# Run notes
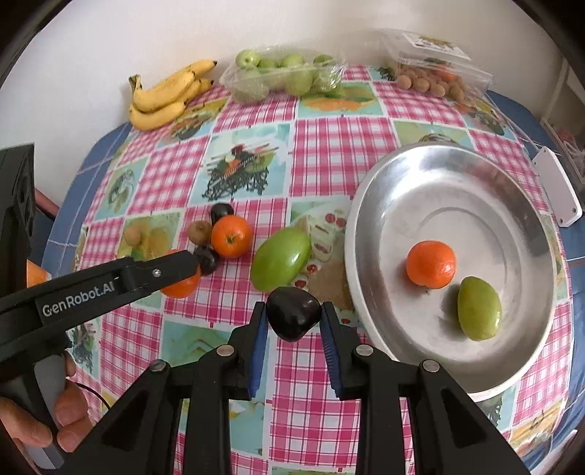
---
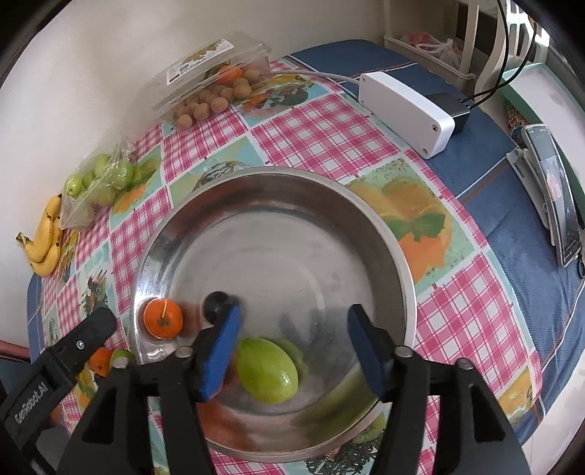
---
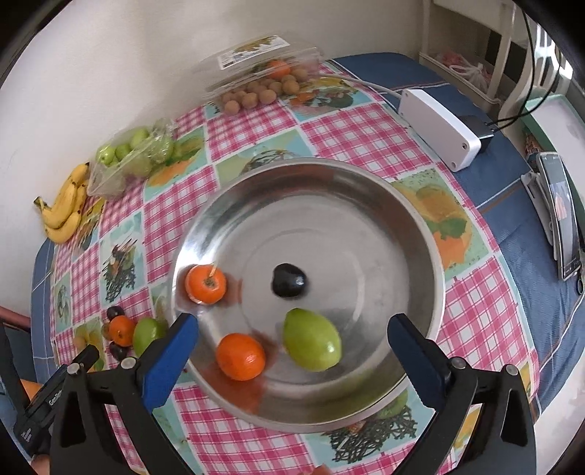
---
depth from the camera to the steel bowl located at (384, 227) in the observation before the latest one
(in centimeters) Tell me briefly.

Roughly 14.2 cm.

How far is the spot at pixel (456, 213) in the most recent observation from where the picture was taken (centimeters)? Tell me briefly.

Around 18.6 cm.

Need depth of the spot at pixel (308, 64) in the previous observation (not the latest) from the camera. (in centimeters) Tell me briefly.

That's 28.2 cm.

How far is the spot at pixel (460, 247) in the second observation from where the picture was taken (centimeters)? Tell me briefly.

Approximately 15.4 cm.

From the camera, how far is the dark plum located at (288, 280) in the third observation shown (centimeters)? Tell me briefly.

Roughly 17.8 cm from the viewpoint.

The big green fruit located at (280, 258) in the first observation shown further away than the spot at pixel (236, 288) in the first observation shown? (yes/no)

No

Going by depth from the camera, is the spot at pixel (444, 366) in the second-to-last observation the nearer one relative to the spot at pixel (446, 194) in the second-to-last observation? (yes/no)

Yes

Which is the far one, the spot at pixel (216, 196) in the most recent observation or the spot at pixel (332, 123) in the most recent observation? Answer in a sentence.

The spot at pixel (332, 123) in the most recent observation sits farther back.

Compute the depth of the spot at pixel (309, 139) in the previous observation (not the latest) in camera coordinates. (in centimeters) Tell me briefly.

About 22.0 cm from the camera.

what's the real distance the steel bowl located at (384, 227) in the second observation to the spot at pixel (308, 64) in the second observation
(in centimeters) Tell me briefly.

Straight line: 33.2 cm.

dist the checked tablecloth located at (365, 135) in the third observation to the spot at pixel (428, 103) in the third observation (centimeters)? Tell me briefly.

Around 9.5 cm, point to point.

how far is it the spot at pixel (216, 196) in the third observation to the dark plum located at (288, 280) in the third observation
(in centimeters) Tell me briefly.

Approximately 10.9 cm.

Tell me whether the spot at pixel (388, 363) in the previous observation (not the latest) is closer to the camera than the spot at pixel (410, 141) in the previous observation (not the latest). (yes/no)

Yes

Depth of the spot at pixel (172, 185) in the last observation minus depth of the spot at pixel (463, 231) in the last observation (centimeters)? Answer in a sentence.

The spot at pixel (172, 185) in the last observation is 9.5 cm farther back.

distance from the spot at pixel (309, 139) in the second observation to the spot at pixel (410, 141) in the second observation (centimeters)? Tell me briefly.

It comes to 11.0 cm.

